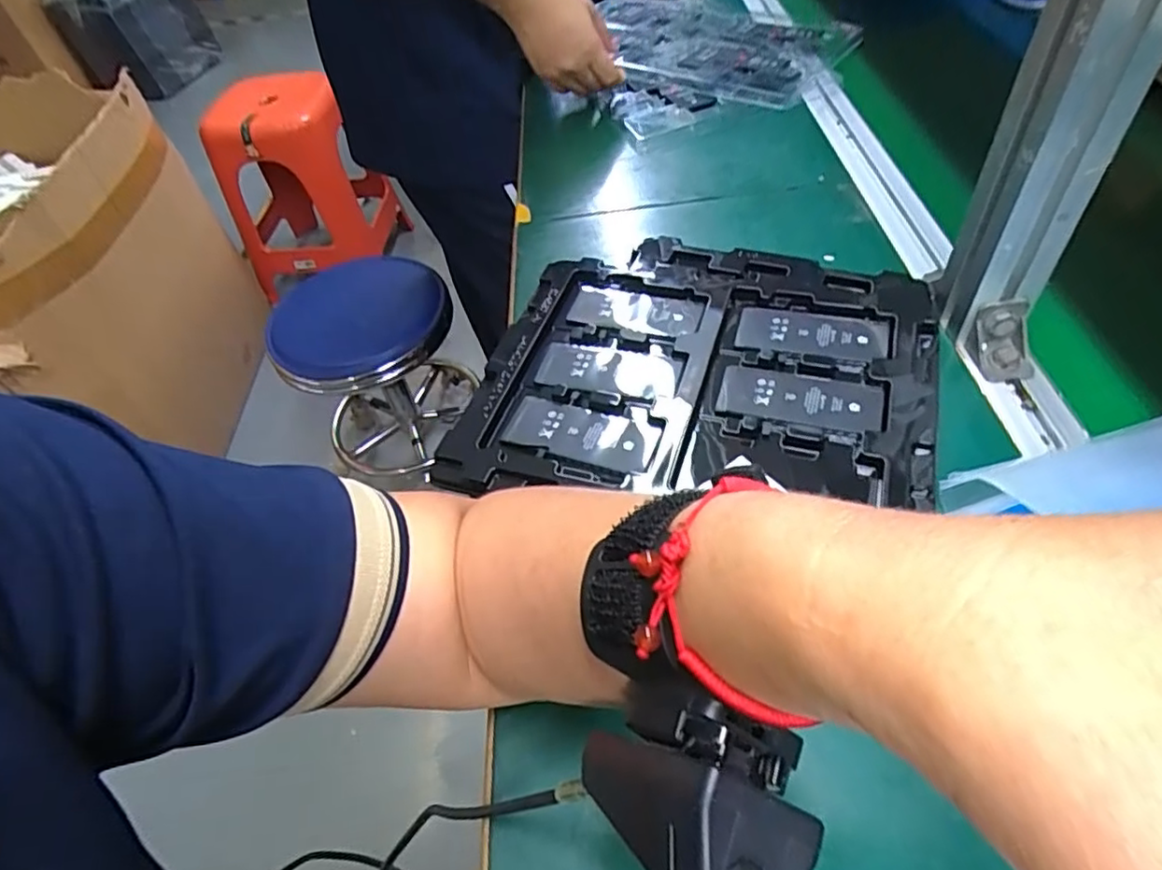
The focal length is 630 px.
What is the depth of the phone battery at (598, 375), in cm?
41.3
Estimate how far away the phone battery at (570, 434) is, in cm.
38.4
